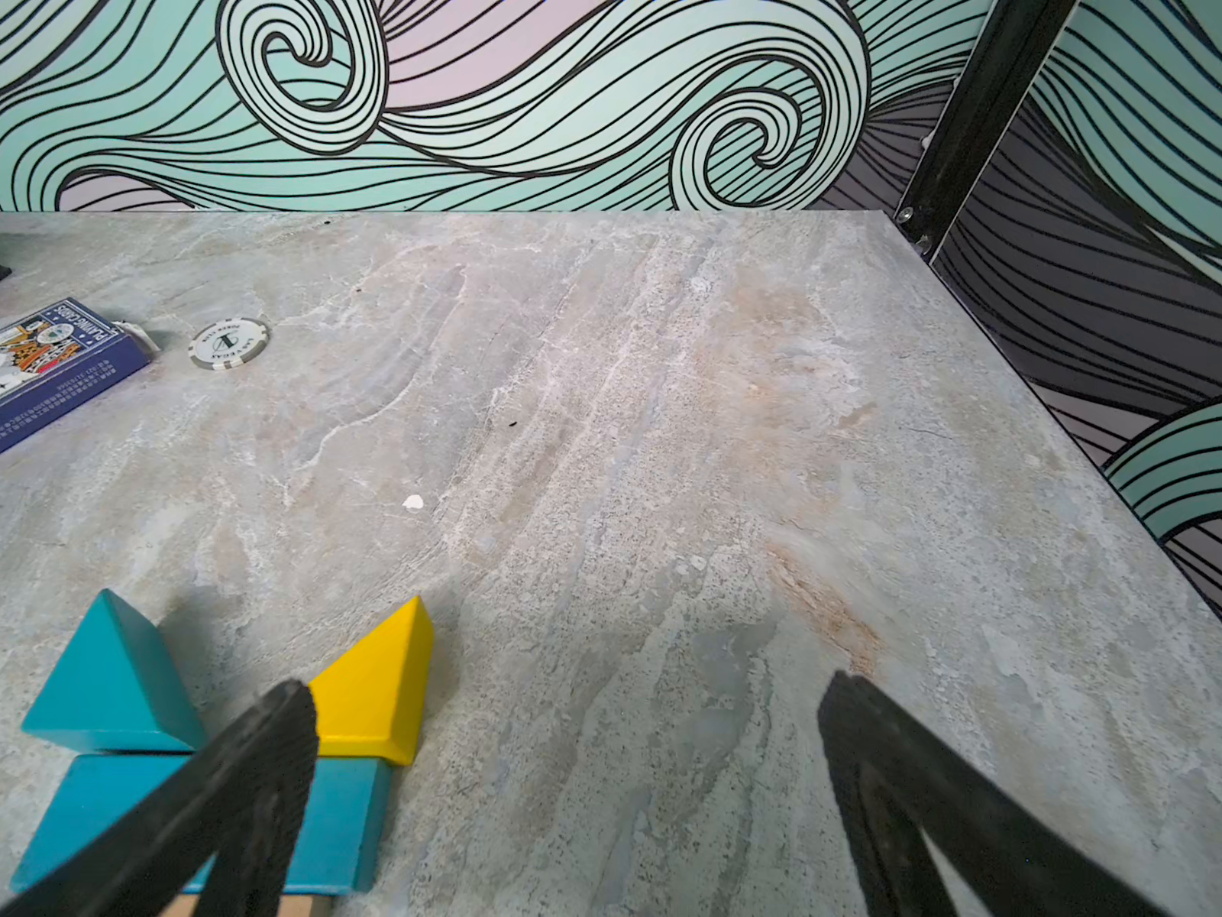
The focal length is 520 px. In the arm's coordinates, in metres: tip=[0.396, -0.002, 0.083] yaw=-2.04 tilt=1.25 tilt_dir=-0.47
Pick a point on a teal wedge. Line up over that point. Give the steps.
Teal wedge: pixel (116, 682)
Where the gripper would land: (558, 836)
Gap right in the image ~ -0.127 m
Gap up in the image ~ 0.029 m
Image right, in the arm's axes = (cos(yaw), sin(yaw)) = (cos(-2.04), sin(-2.04)) = (-0.452, -0.892)
Image up, in the arm's axes = (-sin(yaw), cos(yaw)) = (0.892, -0.452)
Move = gap right * image right + gap up * image up = -0.127 * (-0.452, -0.892) + 0.029 * (0.892, -0.452) = (0.083, 0.100) m
New position = tip + move = (0.396, -0.002) + (0.083, 0.100) = (0.479, 0.098) m
Distance to move = sqrt(0.083**2 + 0.100**2) = 0.130 m
Lined up to begin with (within 0.02 m)? 0.130 >= 0.02, so no
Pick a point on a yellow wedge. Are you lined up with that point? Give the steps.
Yellow wedge: pixel (379, 699)
Where the gripper would land: (558, 836)
Gap right in the image ~ -0.052 m
Gap up in the image ~ 0.027 m
Image right, in the arm's axes = (cos(yaw), sin(yaw)) = (cos(-2.04), sin(-2.04)) = (-0.452, -0.892)
Image up, in the arm's axes = (-sin(yaw), cos(yaw)) = (0.892, -0.452)
Move = gap right * image right + gap up * image up = -0.052 * (-0.452, -0.892) + 0.027 * (0.892, -0.452) = (0.048, 0.034) m
New position = tip + move = (0.396, -0.002) + (0.048, 0.034) = (0.444, 0.032) m
Distance to move = sqrt(0.048**2 + 0.034**2) = 0.059 m
Lined up (within 0.02 m)? 0.059 >= 0.02, so no
